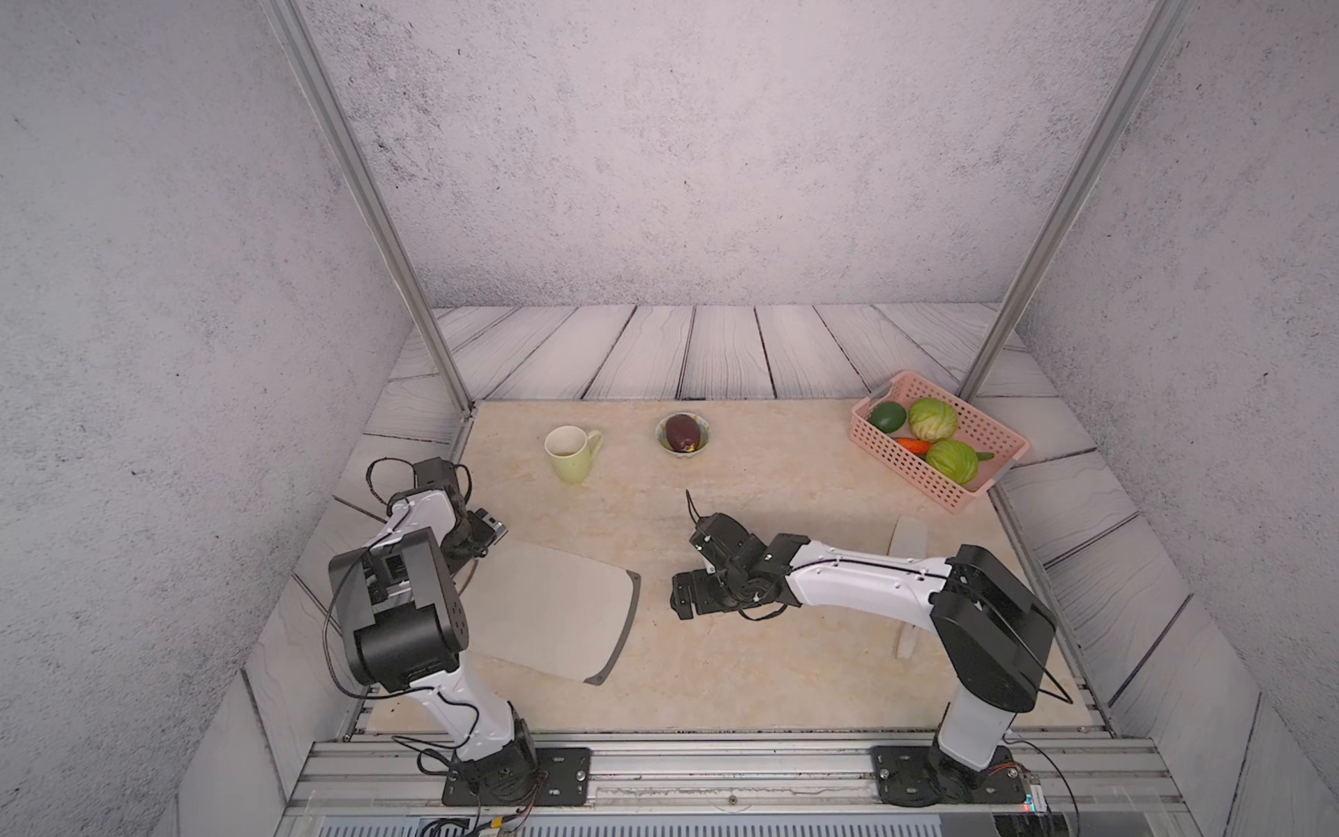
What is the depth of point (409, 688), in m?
0.51
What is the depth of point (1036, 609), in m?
0.49
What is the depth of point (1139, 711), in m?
0.80
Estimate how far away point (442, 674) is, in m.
0.52
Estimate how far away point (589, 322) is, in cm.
110.5
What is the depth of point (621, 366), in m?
1.20
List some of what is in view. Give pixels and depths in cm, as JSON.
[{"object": "dark green avocado", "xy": [888, 417], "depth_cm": 115.1}, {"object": "small patterned bowl", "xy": [683, 435], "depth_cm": 108.9}, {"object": "orange carrot", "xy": [914, 446], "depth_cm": 111.3}, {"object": "pink plastic basket", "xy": [977, 427], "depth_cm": 111.3}, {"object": "purple eggplant", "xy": [683, 432], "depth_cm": 110.0}]
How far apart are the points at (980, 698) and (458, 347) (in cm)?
111.1
